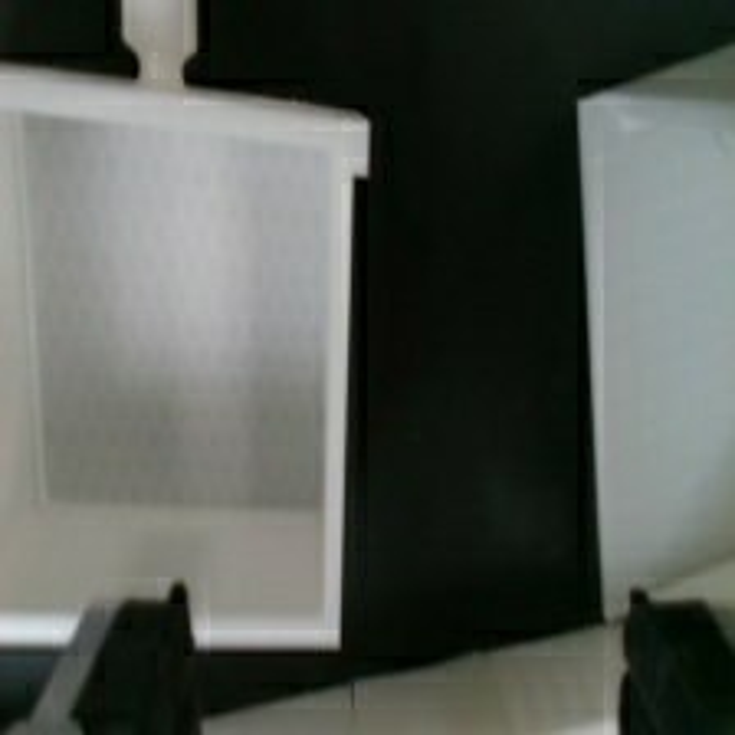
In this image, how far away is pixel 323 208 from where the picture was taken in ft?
0.573

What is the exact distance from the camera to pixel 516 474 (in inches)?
7.74

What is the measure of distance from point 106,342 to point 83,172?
32mm

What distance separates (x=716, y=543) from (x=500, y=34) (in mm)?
145

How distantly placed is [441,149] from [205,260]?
82 millimetres

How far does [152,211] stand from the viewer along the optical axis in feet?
0.556

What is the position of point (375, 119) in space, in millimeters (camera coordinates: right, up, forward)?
(1, 45, 172)

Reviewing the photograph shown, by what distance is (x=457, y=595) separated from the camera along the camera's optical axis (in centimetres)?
20.2

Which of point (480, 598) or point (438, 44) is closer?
point (438, 44)

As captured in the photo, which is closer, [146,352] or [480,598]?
[146,352]

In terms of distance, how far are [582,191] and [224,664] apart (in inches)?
6.41

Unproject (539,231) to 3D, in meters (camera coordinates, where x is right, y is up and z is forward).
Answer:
(0.059, 0.026, 0.183)

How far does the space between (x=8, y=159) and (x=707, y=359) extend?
245 millimetres

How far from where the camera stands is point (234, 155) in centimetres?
16.9

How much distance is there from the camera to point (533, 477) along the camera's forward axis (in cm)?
19.7

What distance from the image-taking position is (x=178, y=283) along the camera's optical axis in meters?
0.173

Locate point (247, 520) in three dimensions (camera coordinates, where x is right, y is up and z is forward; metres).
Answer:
(-0.045, -0.032, 0.185)

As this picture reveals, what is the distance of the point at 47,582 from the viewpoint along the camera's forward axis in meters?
0.157

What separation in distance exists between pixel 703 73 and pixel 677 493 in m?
0.089

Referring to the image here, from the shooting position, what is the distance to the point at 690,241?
0.189 m
